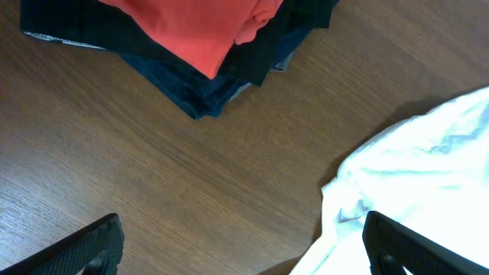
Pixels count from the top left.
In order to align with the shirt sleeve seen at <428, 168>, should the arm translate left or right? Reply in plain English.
Hmm, right.

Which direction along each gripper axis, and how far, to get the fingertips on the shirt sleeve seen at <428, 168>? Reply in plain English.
It's 226 mm to the right, 95 mm down and 186 mm forward.

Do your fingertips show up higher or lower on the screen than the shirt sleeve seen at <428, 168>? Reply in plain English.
The fingertips are lower in the picture.

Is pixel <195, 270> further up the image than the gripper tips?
No.

